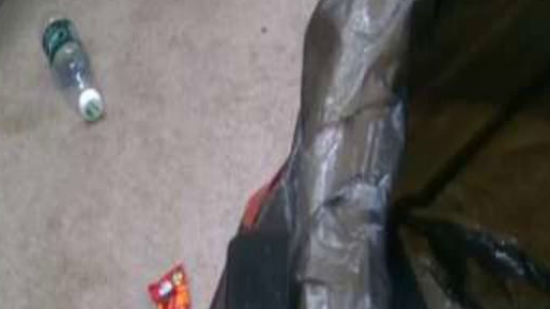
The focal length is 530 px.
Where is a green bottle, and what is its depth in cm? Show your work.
Location: (71, 67)
Endpoints: (54, 79), (90, 63)
Span in the image = √((90 - 54)² + (79 - 63)²) = 39 px
True span ≈ 5.8 cm
Distance = focal length × true span / span in the image = 530 × 5.8 / 39 = 78.8 cm
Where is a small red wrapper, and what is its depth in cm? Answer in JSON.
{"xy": [169, 302], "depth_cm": 58.6}
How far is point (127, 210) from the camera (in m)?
0.68
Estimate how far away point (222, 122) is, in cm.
79.4
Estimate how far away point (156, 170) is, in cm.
72.6
